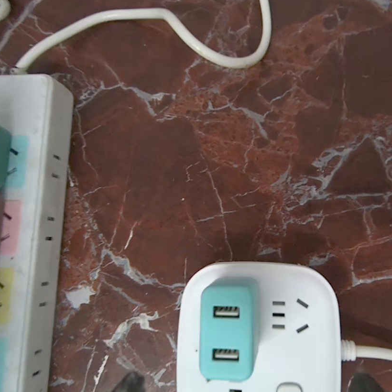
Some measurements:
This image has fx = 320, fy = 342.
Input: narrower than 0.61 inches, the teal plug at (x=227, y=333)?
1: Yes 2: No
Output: 2
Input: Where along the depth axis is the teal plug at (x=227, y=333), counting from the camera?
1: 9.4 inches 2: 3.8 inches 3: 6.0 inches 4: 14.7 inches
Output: 3
